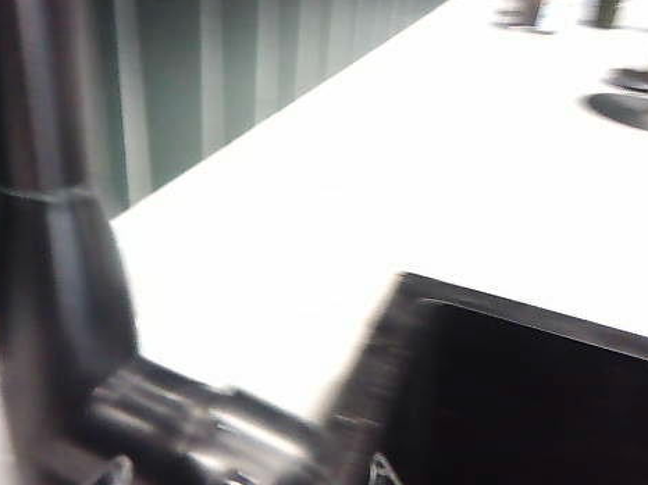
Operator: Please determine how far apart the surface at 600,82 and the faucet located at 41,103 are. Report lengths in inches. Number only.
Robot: 35.2
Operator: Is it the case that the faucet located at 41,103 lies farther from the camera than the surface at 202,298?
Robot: No.
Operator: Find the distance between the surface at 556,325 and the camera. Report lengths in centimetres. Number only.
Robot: 36.1
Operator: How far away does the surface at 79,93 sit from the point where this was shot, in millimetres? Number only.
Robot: 139
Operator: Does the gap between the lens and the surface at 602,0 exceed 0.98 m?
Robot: Yes.
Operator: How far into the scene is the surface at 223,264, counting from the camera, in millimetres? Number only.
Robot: 390
